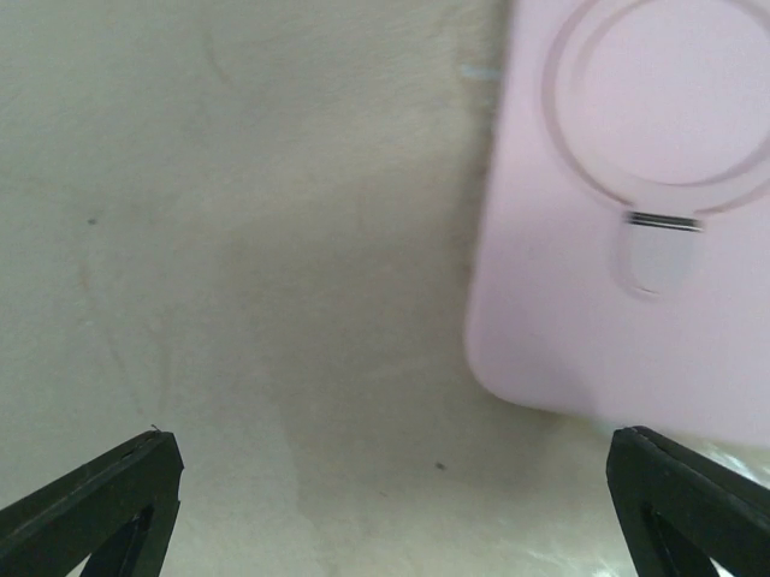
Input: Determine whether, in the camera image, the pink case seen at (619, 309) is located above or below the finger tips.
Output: above
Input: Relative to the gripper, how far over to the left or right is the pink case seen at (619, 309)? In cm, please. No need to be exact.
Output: right: 5 cm
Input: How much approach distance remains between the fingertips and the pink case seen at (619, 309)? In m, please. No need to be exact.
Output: 0.03 m
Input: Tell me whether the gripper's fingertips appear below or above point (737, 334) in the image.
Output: below
